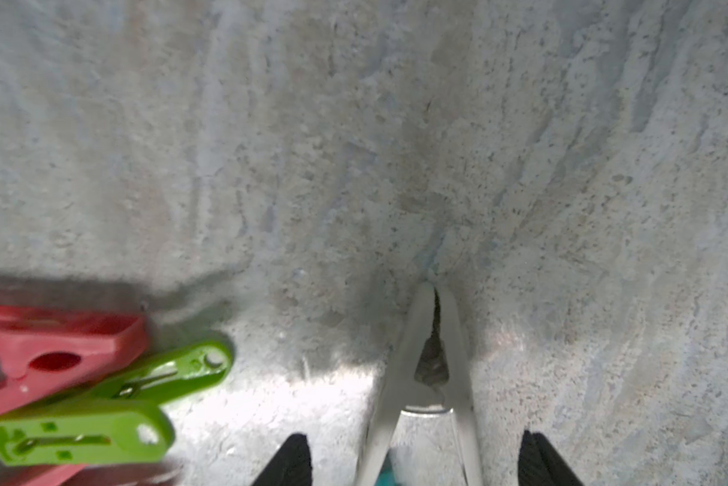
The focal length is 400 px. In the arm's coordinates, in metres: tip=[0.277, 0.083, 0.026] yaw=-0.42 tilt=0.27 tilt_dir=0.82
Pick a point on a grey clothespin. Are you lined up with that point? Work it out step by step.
Grey clothespin: pixel (406, 372)
Spot straight below the gripper: (398, 401)
Error right in the picture ≈ 0.003 m
Error up in the picture ≈ 0.009 m
Picture right, in the arm's axes = (cos(yaw), sin(yaw)) = (cos(-0.42), sin(-0.42)) = (0.913, -0.408)
Picture up, in the arm's axes = (-sin(yaw), cos(yaw)) = (0.408, 0.913)
Move = error right × picture right + error up × picture up = 0.003 × (0.913, -0.408) + 0.009 × (0.408, 0.913) = (0.006, 0.007) m
Target = tip + move = (0.277, 0.083) + (0.006, 0.007) = (0.283, 0.090) m
Length of the move = √(0.006² + 0.007²) = 0.009 m
Lined up (within 0.02 m)? 0.009 < 0.02, so yes
